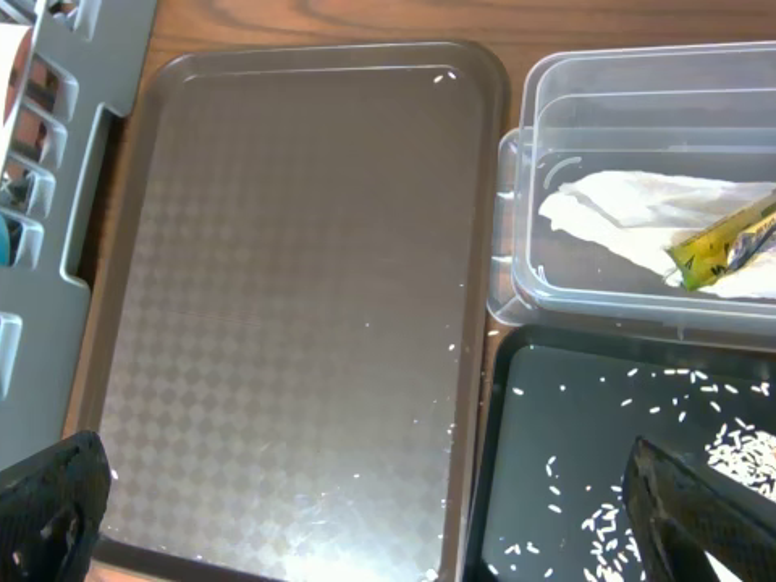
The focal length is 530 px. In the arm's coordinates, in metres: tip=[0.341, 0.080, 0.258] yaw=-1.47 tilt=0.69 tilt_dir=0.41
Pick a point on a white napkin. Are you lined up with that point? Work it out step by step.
White napkin: at (631, 210)
Spot straight below the gripper: (461, 428)
Error right in the image ≈ 0.111 m
Error up in the image ≈ 0.133 m
Image right, in the arm's axes = (cos(yaw), sin(yaw)) = (cos(-1.47), sin(-1.47)) = (0.101, -0.995)
Image up, in the arm's axes = (-sin(yaw), cos(yaw)) = (0.995, 0.101)
Move = error right × image right + error up × image up = 0.111 × (0.101, -0.995) + 0.133 × (0.995, 0.101) = (0.144, -0.097) m
Target = tip + move = (0.341, 0.080) + (0.144, -0.097) = (0.485, -0.017) m
Length of the move = √(0.144² + (-0.097)²) = 0.174 m
Lined up (within 0.02 m)? 0.174 ≥ 0.02, so no
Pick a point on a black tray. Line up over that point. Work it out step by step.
Black tray: at (574, 425)
Spot straight below the gripper: (461, 428)
Error right in the image ≈ 0.071 m
Error up in the image ≈ 0.003 m
Image right, in the arm's axes = (cos(yaw), sin(yaw)) = (cos(-1.47), sin(-1.47)) = (0.101, -0.995)
Image up, in the arm's axes = (-sin(yaw), cos(yaw)) = (0.995, 0.101)
Move = error right × image right + error up × image up = 0.071 × (0.101, -0.995) + 0.003 × (0.995, 0.101) = (0.010, -0.070) m
Target = tip + move = (0.341, 0.080) + (0.010, -0.070) = (0.351, 0.010) m
Length of the move = √(0.010² + (-0.070)²) = 0.071 m
Already lined up (within 0.02 m)? 0.071 ≥ 0.02, so no
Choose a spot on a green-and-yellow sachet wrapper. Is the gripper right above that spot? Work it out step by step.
Green-and-yellow sachet wrapper: at (713, 253)
Spot straight below the gripper: (461, 428)
Error right in the image ≈ 0.147 m
Error up in the image ≈ 0.099 m
Image right, in the arm's axes = (cos(yaw), sin(yaw)) = (cos(-1.47), sin(-1.47)) = (0.101, -0.995)
Image up, in the arm's axes = (-sin(yaw), cos(yaw)) = (0.995, 0.101)
Move = error right × image right + error up × image up = 0.147 × (0.101, -0.995) + 0.099 × (0.995, 0.101) = (0.113, -0.136) m
Target = tip + move = (0.341, 0.080) + (0.113, -0.136) = (0.454, -0.056) m
Length of the move = √(0.113² + (-0.136)²) = 0.177 m
Lined up (within 0.02 m)? 0.177 ≥ 0.02, so no
